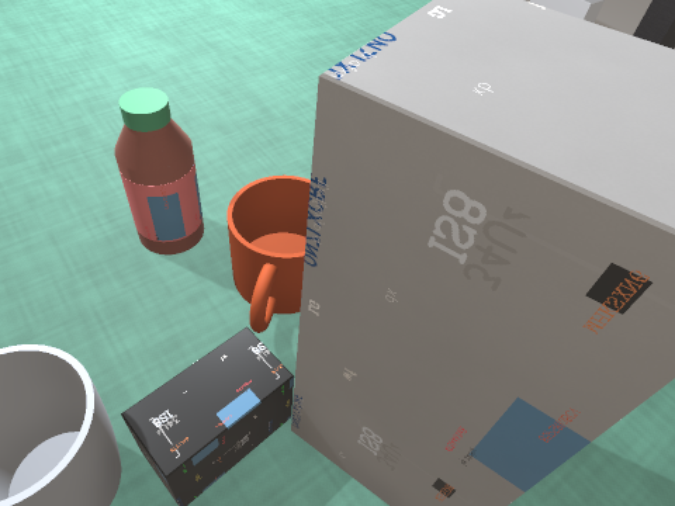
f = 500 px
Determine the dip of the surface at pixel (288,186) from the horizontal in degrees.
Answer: 88°
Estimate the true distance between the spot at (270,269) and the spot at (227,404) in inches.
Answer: 3.6 inches
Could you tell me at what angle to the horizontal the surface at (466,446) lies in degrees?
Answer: 90°
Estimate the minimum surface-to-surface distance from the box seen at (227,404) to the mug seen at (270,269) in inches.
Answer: 0.5 inches
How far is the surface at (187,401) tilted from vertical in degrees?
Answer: 90°
